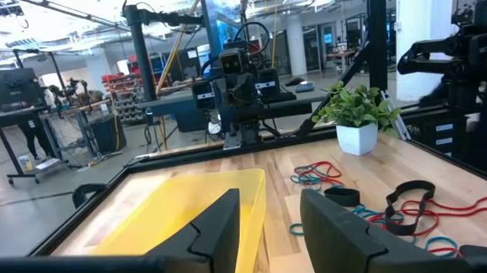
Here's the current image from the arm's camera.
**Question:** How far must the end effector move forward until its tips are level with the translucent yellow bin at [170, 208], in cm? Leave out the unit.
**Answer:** 24.7

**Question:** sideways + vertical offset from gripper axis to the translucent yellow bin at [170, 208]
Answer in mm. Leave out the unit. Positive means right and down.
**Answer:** (-122, 156)

